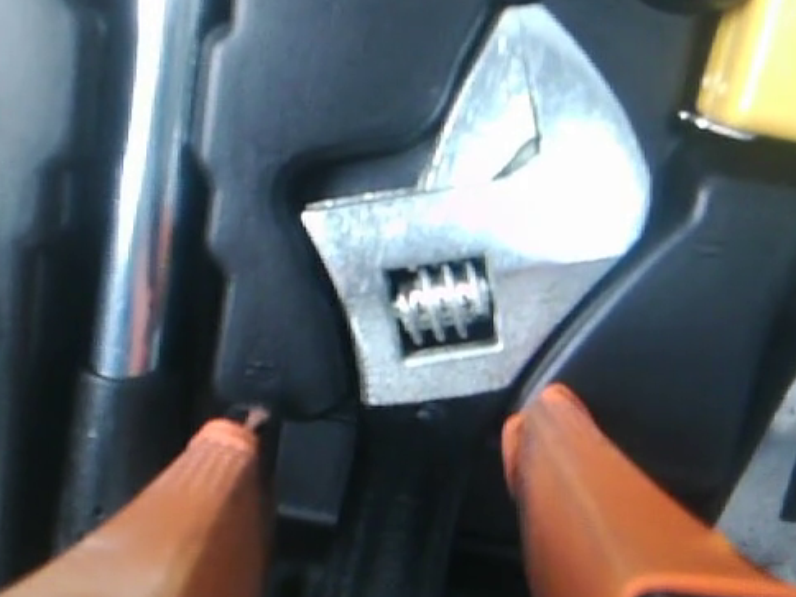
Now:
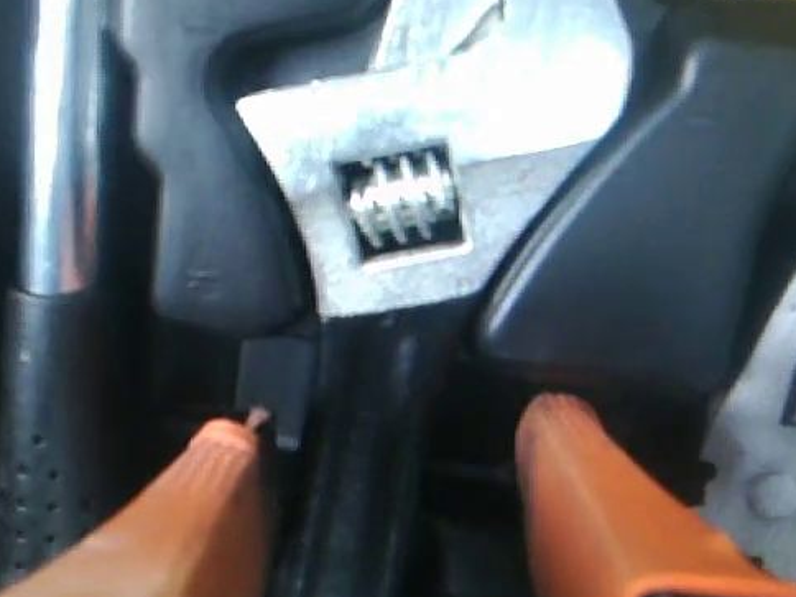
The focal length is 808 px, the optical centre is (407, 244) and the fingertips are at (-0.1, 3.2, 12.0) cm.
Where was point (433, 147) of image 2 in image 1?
[472, 258]
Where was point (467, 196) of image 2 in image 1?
[501, 302]
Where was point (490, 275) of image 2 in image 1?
[519, 373]
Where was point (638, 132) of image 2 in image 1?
[655, 253]
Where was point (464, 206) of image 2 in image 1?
[498, 310]
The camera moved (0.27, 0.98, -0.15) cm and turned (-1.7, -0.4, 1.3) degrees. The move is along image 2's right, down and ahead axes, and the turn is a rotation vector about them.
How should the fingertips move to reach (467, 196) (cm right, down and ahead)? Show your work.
Match in image 1: (501, 302)
Lens distortion: small
Corrected for the turn = (501, 302) rotated by (1.7, 0.4, -1.3) degrees = (508, 276)
Disparity in y = 276 − 196 = 80 px
Pixels from centre = 276 − 244 = 32 px
Depth = (focal length × move down − pixels from centre × move ahead) ÷ disparity = (808 × 0.98 − 32 × (-0.15)) ÷ 80 = (791.84 − (-4.8)) ÷ 80 = 796.64 ÷ 80 = 10.0 cm
Right of the camera = (x − centre x) × depth ÷ focal length = (467 − 407) × 10.0 ÷ 808 = 0.7 cm
Down from the camera = (y − centre y) × depth ÷ focal length = (196 − 244) × 10.0 ÷ 808 = -0.6 cm
From the fingertips = (right, down, depth) − fingertips = (0.7, -0.6, 10.0) − (-0.1, 3.2, 12.0) = (0.8, -3.8, -2.0) cm
Between the fingers? no
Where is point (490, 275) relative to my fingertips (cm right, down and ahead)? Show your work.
Match in image 1: (519, 373)
Lens distortion: small
Corrected for the turn = (519, 373) rotated by (1.7, 0.4, -1.3) degrees = (527, 346)
Disparity in y = 346 − 275 = 71 px
Pixels from centre = 346 − 244 = 102 px
Depth = (focal length × move down − pixels from centre × move ahead) ÷ disparity = (808 × 0.98 − 102 × (-0.15)) ÷ 71 = (791.84 − (-15.3)) ÷ 71 = 807.14 ÷ 71 = 11.4 cm
Right of the camera = (x − centre x) × depth ÷ focal length = (490 − 407) × 11.4 ÷ 808 = 1.2 cm
Down from the camera = (y − centre y) × depth ÷ focal length = (275 − 244) × 11.4 ÷ 808 = 0.4 cm
From the fingertips = (right, down, depth) − fingertips = (1.2, 0.4, 11.4) − (-0.1, 3.2, 12.0) = (1.3, -2.8, -0.6) cm
Between the fingers? no
